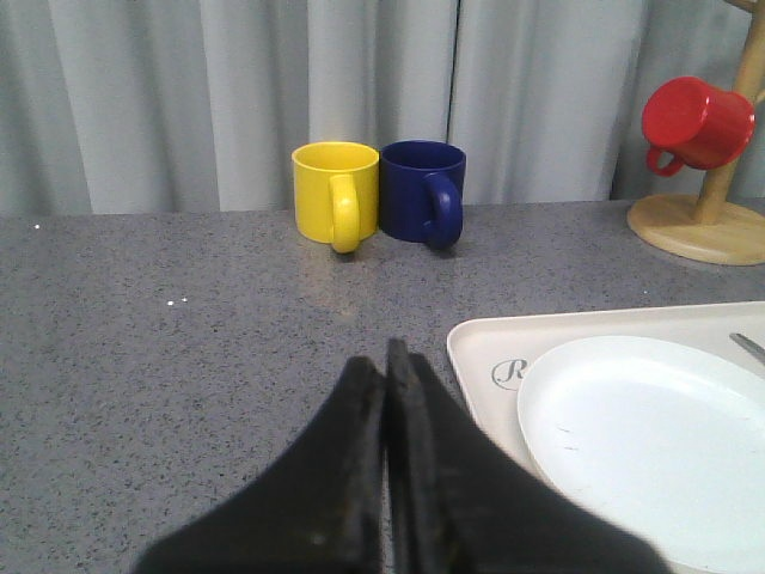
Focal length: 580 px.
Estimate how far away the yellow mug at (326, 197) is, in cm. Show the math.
True size ≈ 8.3 cm
Edges: (295, 197), (377, 197)
Size in pixels = 377 - 295 = 82 px
Depth = focal length · true size / size in pixels = 580 · 8.3 / 82 = 58.7 cm
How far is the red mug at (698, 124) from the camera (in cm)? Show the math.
True size ≈ 8.5 cm
Edges: (692, 76), (704, 169)
Size in pixels = √((704 - 692)² + (169 - 76)²) = 94 px
Depth = focal length · true size / size in pixels = 580 · 8.5 / 94 = 52.4 cm
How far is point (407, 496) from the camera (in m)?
0.088
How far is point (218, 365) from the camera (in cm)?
43.0
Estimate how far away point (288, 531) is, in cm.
6.1
